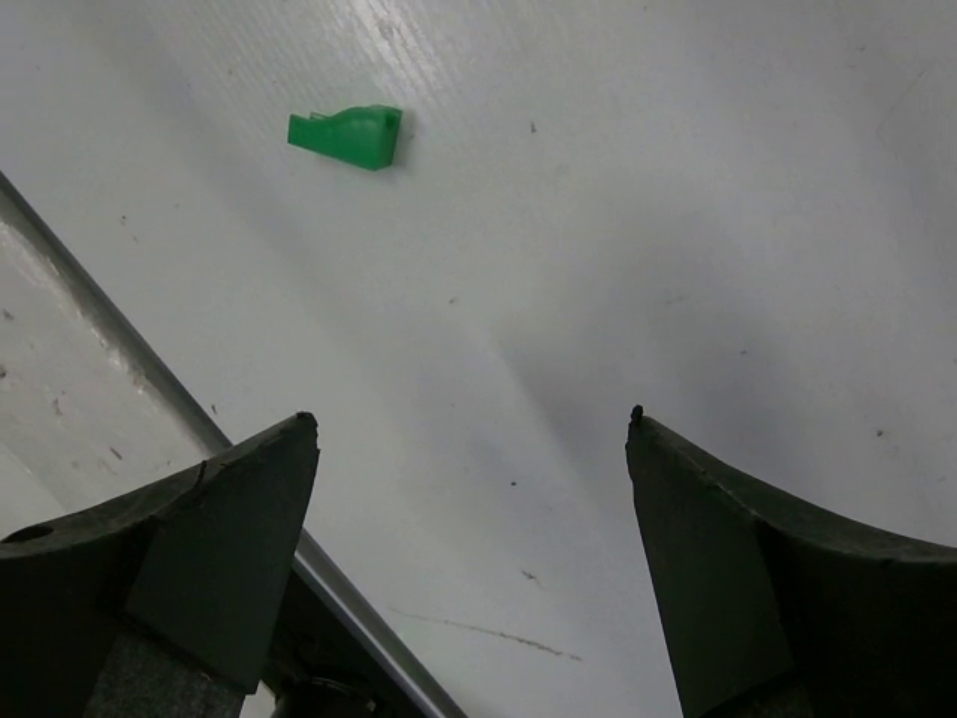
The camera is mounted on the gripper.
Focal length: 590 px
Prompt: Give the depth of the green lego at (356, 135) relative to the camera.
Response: approx. 18.9 cm

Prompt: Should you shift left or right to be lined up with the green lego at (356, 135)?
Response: left

